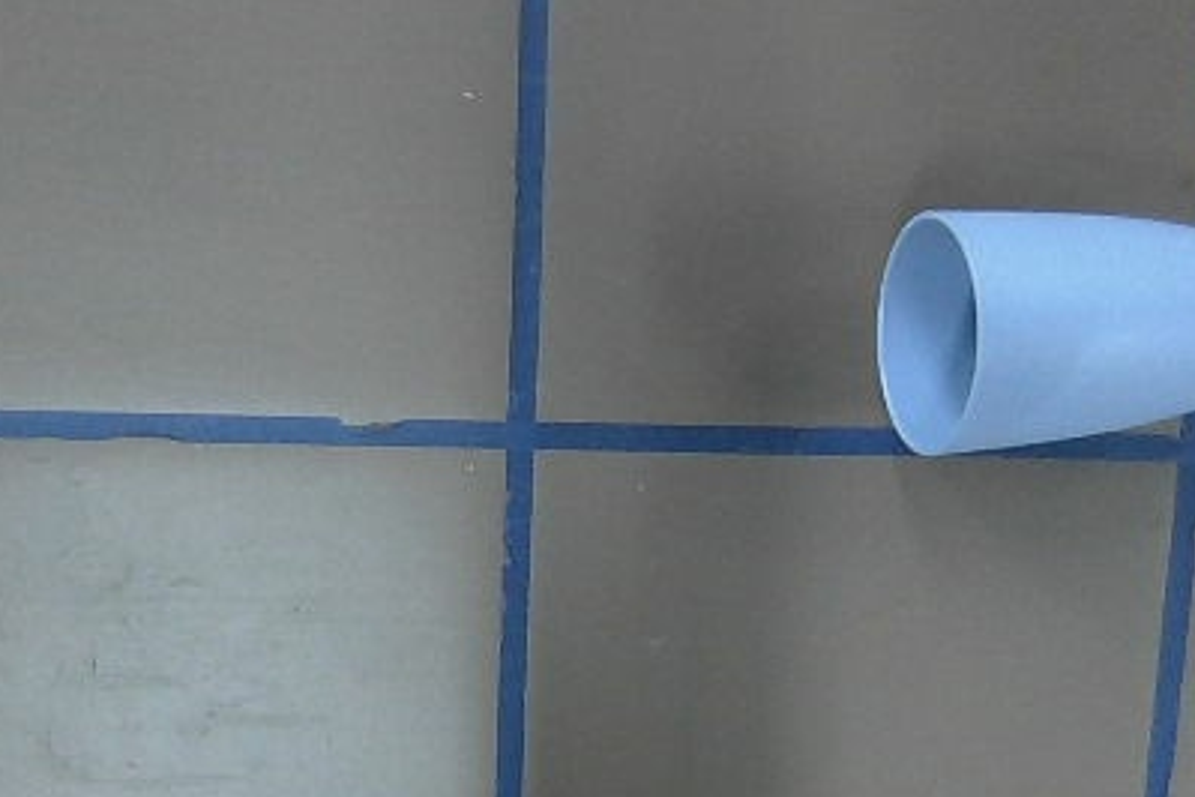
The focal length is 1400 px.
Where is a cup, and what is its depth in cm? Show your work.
Location: (1028, 325)
Endpoints: (1078, 214), (1078, 435)
Size in the image = 435 - 214 = 221 px
Actual size ≈ 7.0 cm
Distance from the camera = focal length · actual size / size in the image = 1400 · 7.0 / 221 = 44.3 cm
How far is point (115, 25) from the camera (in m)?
0.475
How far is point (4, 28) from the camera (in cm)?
47.4
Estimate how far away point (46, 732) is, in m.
0.512
